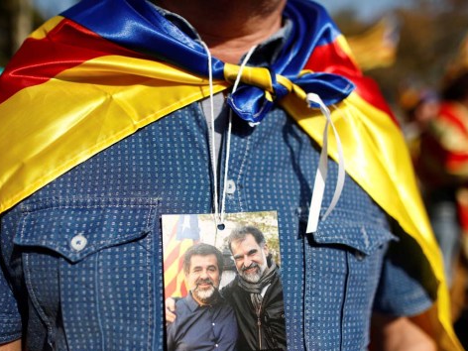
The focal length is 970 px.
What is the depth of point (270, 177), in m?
1.806
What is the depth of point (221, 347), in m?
1.694
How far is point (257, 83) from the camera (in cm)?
182.1
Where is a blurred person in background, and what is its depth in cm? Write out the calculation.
Pixel: (464, 181)
Edge pixels: (458, 314), (462, 70)
Span in the image = sqrt((462 - 458)**2 + (314 - 70)**2) = 244 px
Real span ~ 122.0 cm
Distance from the camera = focal length * real span / span in the image = 970 * 122.0 / 244 = 485.0 cm
